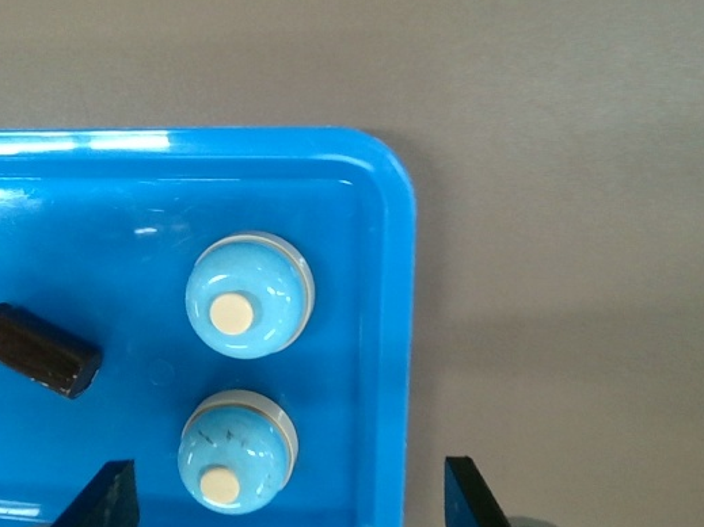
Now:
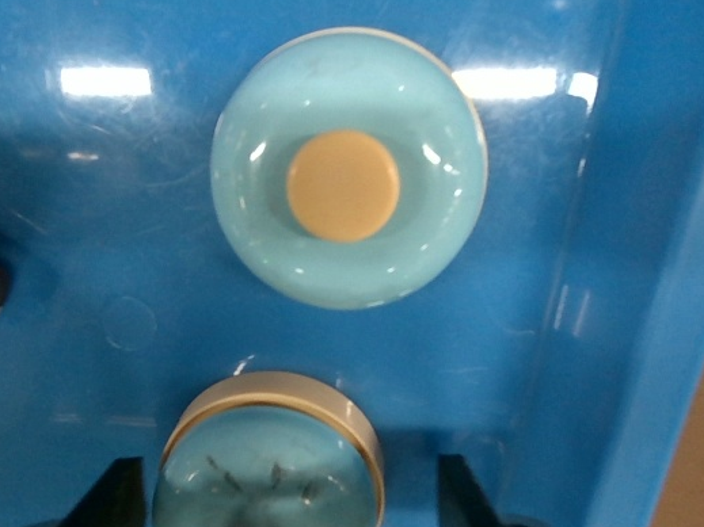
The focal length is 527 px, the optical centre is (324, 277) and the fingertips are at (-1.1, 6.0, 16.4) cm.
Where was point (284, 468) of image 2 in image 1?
[232, 433]
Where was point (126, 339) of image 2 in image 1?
[160, 380]
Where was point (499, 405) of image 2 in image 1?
[347, 396]
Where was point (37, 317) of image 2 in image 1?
[116, 373]
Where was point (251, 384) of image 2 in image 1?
[219, 396]
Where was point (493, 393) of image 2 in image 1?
[343, 389]
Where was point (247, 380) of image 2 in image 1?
[218, 395]
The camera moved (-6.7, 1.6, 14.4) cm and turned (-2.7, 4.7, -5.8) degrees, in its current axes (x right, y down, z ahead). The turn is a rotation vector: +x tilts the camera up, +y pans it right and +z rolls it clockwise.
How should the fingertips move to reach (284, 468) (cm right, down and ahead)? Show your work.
Same point in image 1: (232, 433)
Lens distortion: small
Corrected for the turn = (232, 433) rotated by (2.7, -4.7, 5.8) degrees = (174, 397)
Shift in x = 174 - 284 = -110 px
Pixels from centre = 174 - 324 = -150 px
Depth = (focal length · move right - pixels from centre · move ahead) / shift = (527 · (-6.7) - (-150) · 14.4) / (-110) = (-3530.9 - (-2160)) / (-110) = -1370.9 / (-110) = 12.5 cm
Right of the camera = (x - centre x) · depth / focal length = (284 - 324) · 12.5 / 527 = -0.9 cm
Down from the camera = (y - centre y) · depth / focal length = (468 - 277) · 12.5 / 527 = 4.5 cm
From the fingertips = (right, down, depth) - fingertips = (-0.9, 4.5, 12.5) - (-1.1, 6.0, 16.4) = (0.2, -1.5, -3.9) cm
Between the fingers? no
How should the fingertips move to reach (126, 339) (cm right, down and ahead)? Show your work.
Same point in image 1: (160, 380)
Lens distortion: small, but the shift is too small to rely on once the turn is undone
Depth ≈ 15.0 cm
Right of the camera = (x - centre x) · depth / focal length = (126 - 324) · 15.0 / 527 = -5.6 cm
Down from the camera = (y - centre y) · depth / focal length = (339 - 277) · 15.0 / 527 = 1.8 cm
From the fingertips = (right, down, depth) - fingertips = (-5.6, 1.8, 15.0) - (-1.1, 6.0, 16.4) = (-4.5, -4.2, -1.4) cm
Between the fingers? no
